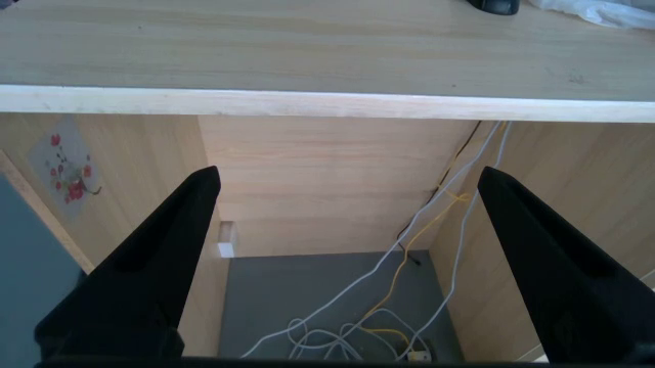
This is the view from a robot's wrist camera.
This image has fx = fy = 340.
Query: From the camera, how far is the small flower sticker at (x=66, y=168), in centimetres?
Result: Close to 31.7 centimetres.
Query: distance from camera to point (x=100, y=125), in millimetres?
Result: Estimated at 371 millimetres.
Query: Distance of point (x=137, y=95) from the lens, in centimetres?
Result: Approximately 22.1 centimetres.
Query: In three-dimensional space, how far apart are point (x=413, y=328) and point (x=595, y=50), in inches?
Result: It comes to 37.0 inches.
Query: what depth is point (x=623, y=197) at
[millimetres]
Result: It's about 560 millimetres away.
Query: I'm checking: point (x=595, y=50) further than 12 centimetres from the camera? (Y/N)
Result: Y
